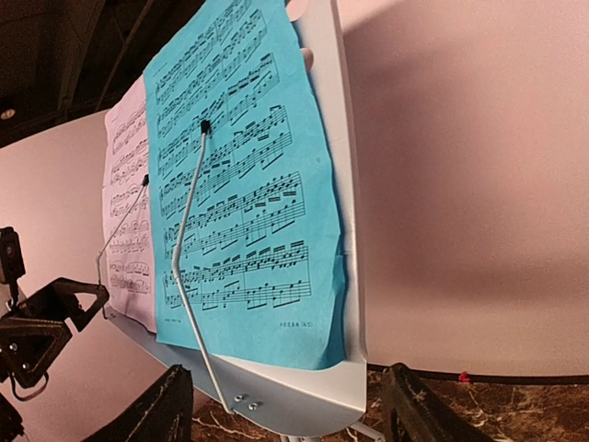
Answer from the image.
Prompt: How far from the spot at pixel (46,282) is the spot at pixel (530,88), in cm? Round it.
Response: 105 cm

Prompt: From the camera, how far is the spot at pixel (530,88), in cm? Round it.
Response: 31 cm

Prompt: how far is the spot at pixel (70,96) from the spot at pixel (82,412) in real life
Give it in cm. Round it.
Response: 347 cm

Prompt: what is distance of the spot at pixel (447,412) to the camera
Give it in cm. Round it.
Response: 6 cm

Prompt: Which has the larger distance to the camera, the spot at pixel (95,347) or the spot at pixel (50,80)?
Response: The spot at pixel (50,80)

